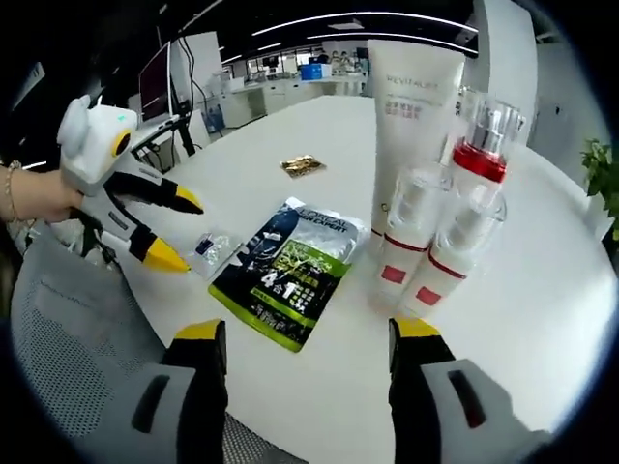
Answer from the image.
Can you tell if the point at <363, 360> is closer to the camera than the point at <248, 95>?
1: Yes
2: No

1

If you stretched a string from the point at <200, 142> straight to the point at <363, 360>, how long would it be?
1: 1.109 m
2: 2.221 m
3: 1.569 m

2

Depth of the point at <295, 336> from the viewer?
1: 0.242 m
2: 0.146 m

2

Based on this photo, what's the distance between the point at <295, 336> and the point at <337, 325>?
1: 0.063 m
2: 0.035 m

2

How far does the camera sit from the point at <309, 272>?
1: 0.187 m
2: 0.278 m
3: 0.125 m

1

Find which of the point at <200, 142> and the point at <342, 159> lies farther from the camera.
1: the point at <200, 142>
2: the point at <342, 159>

1

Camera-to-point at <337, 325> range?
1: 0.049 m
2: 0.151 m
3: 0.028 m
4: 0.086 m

2

